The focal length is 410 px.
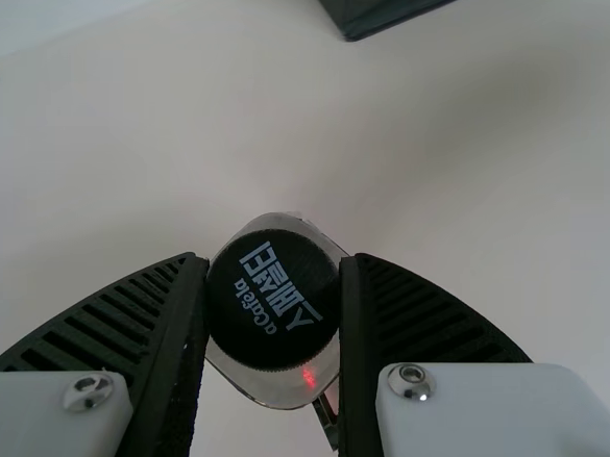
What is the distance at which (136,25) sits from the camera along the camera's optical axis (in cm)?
39.2

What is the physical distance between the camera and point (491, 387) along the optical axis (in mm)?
67

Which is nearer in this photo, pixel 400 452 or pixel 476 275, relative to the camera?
pixel 400 452

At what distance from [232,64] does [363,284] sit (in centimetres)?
32.7

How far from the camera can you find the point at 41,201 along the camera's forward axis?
1.100ft

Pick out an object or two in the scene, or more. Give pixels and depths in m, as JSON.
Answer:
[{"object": "pale table", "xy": [106, 151], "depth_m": 0.349}]

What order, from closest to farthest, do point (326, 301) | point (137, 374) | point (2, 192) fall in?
point (137, 374) → point (326, 301) → point (2, 192)

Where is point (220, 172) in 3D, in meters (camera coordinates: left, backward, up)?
(0.071, -0.341, 0.047)

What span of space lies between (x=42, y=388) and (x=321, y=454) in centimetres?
24.7

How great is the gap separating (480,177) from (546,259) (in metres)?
0.082

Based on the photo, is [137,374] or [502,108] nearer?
[137,374]

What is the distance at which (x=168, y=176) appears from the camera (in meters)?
0.341

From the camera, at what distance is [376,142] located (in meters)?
0.348

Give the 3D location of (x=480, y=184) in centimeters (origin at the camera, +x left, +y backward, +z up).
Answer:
(-14.4, -33.4, 3.6)

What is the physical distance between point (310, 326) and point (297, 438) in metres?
0.199

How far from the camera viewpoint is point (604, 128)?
0.349m

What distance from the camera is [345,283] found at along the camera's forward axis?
110 millimetres

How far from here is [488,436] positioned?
0.059 metres
